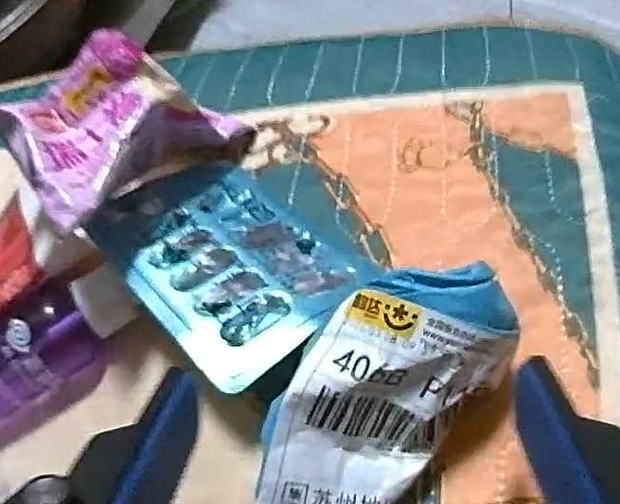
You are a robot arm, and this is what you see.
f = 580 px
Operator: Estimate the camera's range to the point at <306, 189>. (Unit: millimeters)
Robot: 218 millimeters
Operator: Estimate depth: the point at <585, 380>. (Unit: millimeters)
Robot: 147 millimeters
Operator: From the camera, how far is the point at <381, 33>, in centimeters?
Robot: 25.6 centimeters
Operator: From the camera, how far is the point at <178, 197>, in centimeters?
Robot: 20.6 centimeters
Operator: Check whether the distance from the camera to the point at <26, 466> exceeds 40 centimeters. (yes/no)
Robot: No
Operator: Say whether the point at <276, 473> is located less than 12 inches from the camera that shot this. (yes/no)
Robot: Yes
